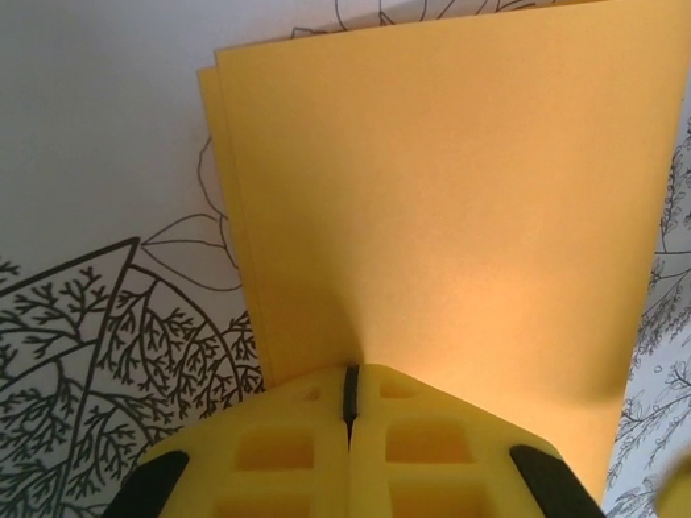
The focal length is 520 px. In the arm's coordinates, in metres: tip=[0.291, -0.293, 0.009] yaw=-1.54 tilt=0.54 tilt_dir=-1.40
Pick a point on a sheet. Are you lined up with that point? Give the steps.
Sheet: at (73, 7)
Spot straight below the gripper: (345, 389)
Offset right in the image ≈ -0.033 m
Offset up in the image ≈ 0.067 m
Image right, in the arm's axes = (cos(yaw), sin(yaw)) = (cos(-1.54), sin(-1.54)) = (0.031, -1.000)
Image up, in the arm's axes = (-sin(yaw), cos(yaw)) = (1.000, 0.031)
Move = offset right × image right + offset up × image up = -0.033 × (0.031, -1.000) + 0.067 × (1.000, 0.031) = (0.066, 0.035) m
New position = tip + move = (0.291, -0.293) + (0.066, 0.035) = (0.357, -0.258) m
Distance to move = √(0.066² + 0.035²) = 0.075 m
Lined up (within 0.02 m)? 0.075 ≥ 0.02, so no
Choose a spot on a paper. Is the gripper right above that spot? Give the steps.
Paper: at (421, 187)
Spot straight below the gripper: (345, 389)
Offset right in the image ≈ 0.012 m
Offset up in the image ≈ 0.039 m
Image right, in the arm's axes = (cos(yaw), sin(yaw)) = (cos(-1.54), sin(-1.54)) = (0.031, -1.000)
Image up, in the arm's axes = (-sin(yaw), cos(yaw)) = (1.000, 0.031)
Move = offset right × image right + offset up × image up = 0.012 × (0.031, -1.000) + 0.039 × (1.000, 0.031) = (0.039, -0.011) m
New position = tip + move = (0.291, -0.293) + (0.039, -0.011) = (0.330, -0.304) m
Distance to move = √(0.039² + (-0.011)²) = 0.041 m
Lined up (within 0.02 m)? 0.041 ≥ 0.02, so no
